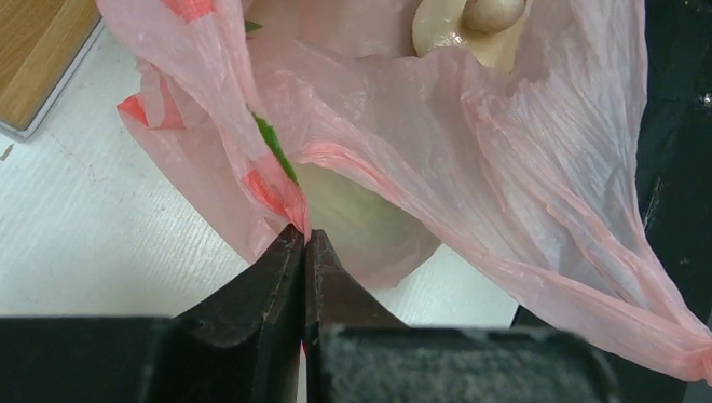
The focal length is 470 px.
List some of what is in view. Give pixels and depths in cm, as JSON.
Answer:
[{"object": "tan mushroom", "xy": [473, 14], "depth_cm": 31.0}]

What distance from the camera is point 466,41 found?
1.037 feet

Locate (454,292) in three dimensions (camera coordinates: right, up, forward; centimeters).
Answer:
(6.7, -6.2, 32.6)

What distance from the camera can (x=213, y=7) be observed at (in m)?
0.143

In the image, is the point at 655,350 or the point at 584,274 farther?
the point at 584,274

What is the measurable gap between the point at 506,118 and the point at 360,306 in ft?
0.490

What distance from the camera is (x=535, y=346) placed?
0.033m

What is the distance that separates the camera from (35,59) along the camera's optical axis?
10.80 inches

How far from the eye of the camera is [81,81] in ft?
0.950

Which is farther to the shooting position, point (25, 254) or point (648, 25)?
point (648, 25)

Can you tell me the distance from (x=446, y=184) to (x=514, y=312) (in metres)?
0.165

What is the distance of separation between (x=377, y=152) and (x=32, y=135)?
227 millimetres

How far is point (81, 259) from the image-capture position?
0.279 m

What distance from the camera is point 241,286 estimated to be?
0.306 feet

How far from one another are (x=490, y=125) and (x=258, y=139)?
0.110 meters

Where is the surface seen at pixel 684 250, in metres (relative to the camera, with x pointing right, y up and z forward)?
(0.241, -0.035, 0.360)

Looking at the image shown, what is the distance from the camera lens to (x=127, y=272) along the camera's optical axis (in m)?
0.284

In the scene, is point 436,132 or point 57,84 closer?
point 436,132
